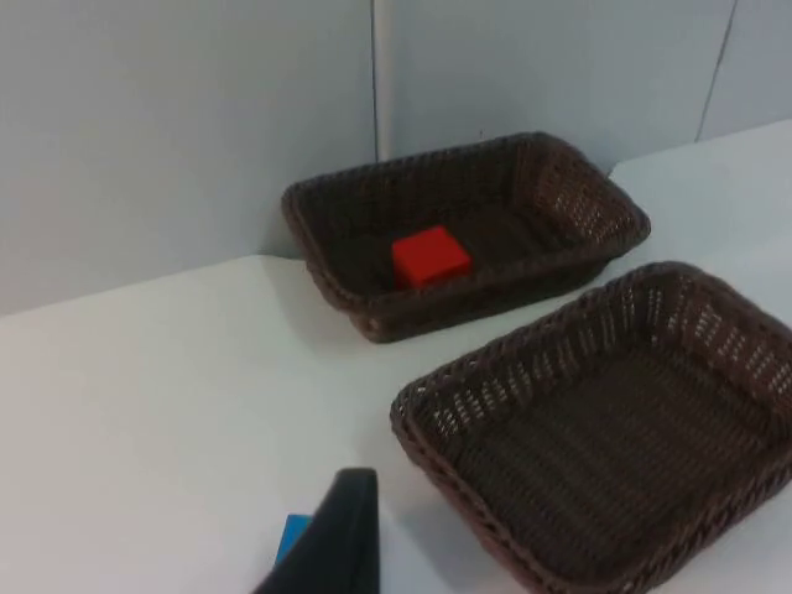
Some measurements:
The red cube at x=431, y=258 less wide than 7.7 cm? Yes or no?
Yes.

